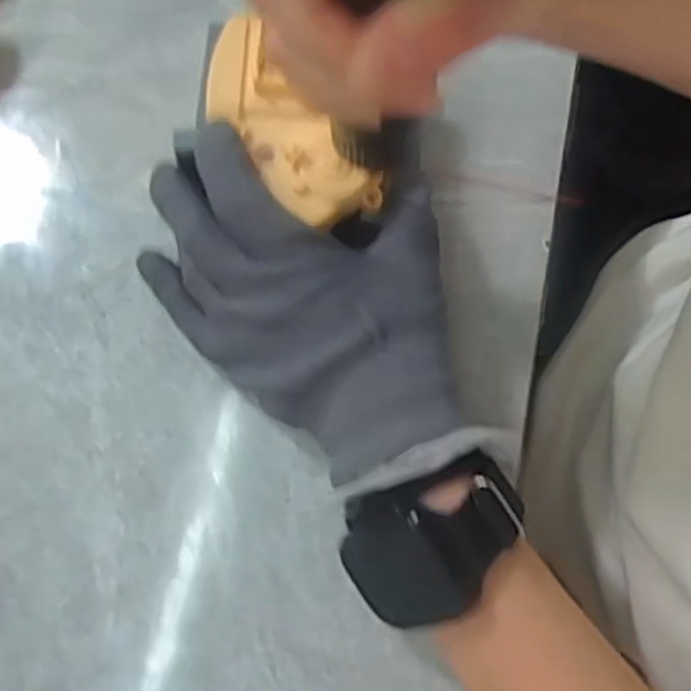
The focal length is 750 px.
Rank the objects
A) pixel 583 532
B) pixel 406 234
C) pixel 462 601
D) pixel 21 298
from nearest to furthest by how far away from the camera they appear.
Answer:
pixel 462 601 < pixel 406 234 < pixel 21 298 < pixel 583 532

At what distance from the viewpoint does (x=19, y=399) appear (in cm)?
32.8

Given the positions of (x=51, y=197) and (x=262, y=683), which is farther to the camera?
(x=51, y=197)

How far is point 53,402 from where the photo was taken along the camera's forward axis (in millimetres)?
328

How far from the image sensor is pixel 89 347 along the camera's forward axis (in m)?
0.33

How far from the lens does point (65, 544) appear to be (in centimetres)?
31.4

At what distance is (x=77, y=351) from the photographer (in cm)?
33.3

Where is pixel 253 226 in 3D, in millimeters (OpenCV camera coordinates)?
(-34, -45, 277)

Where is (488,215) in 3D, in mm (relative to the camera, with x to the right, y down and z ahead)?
(69, -63, 356)

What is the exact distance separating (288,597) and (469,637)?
0.07 meters

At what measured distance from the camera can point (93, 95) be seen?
0.37m

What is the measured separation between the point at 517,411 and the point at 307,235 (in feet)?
0.41

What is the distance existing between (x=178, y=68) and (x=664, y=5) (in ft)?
0.76

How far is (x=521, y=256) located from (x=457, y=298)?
39 mm

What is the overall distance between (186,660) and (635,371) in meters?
0.25

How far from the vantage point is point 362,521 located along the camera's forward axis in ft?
0.92

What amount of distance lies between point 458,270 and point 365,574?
14.0cm

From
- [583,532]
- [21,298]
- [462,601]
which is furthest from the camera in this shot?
[583,532]

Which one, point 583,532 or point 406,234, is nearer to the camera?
point 406,234

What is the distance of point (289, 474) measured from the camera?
1.053ft

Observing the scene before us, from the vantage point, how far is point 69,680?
0.30 metres

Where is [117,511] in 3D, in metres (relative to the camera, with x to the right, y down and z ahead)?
(-0.093, 0.066, 0.317)

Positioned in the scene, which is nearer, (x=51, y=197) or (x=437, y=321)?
(x=437, y=321)
